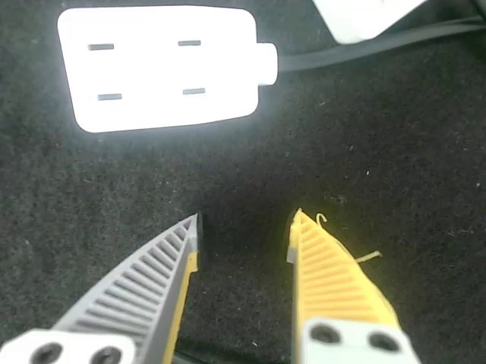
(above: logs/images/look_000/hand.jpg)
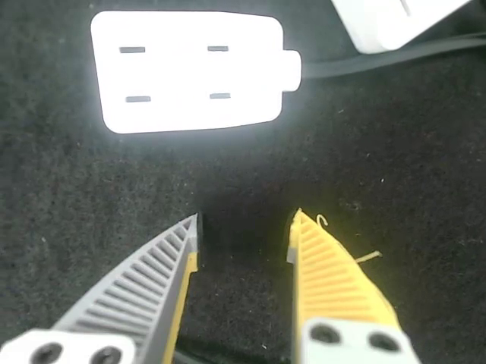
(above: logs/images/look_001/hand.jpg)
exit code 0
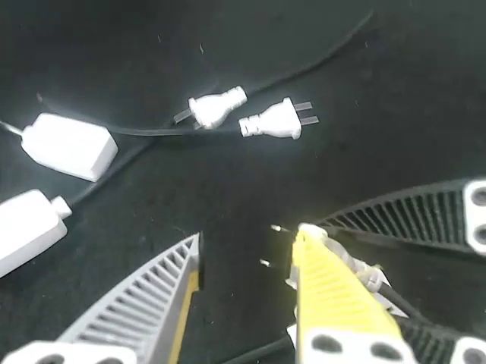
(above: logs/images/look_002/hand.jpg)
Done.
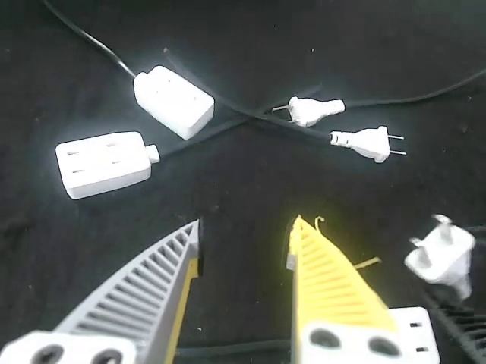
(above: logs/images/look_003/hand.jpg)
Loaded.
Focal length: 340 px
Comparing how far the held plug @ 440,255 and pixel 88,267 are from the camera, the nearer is the held plug @ 440,255.
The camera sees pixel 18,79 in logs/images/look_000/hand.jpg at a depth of 104 millimeters.
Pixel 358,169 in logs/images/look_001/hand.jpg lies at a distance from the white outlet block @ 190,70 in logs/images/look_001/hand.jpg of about 68 millimeters.
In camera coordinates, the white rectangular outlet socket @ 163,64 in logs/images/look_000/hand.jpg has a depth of 87 millimeters.
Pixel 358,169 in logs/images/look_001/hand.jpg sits 120 millimeters from the camera.
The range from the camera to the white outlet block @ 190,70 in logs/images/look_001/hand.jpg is 88 millimeters.
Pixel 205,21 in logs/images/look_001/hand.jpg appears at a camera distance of 86 millimeters.
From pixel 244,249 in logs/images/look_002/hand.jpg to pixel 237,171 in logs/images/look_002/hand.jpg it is 49 millimeters.
